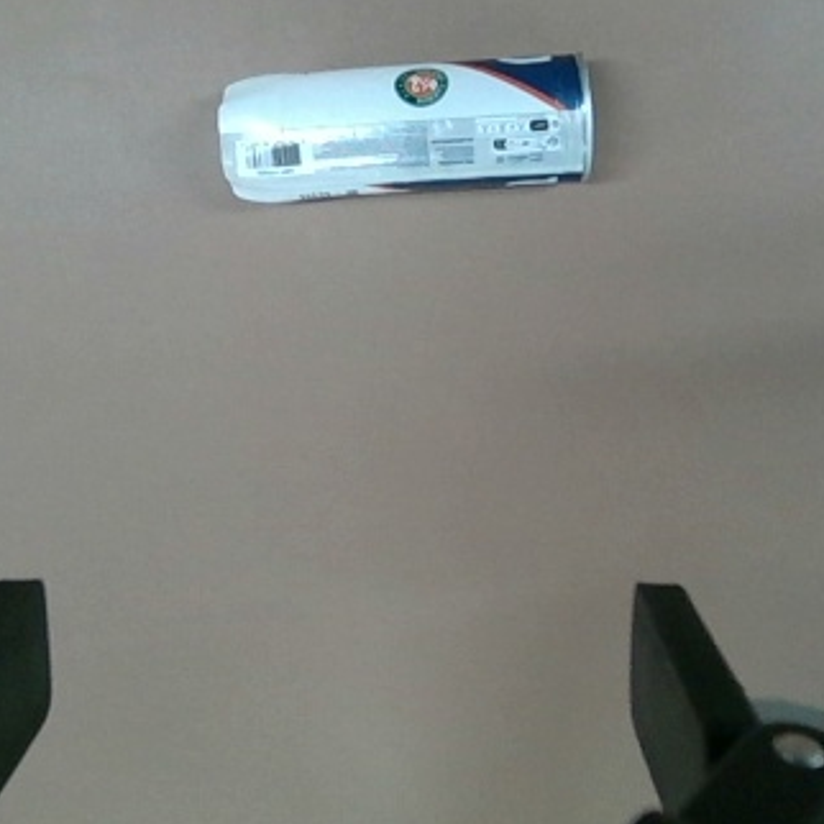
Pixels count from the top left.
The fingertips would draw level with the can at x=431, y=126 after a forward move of 39.9 centimeters.
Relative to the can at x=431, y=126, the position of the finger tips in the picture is lower.
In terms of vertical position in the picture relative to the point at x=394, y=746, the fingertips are further up.
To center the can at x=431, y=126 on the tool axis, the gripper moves 2.6 centimeters to the right and 10.6 centimeters up.
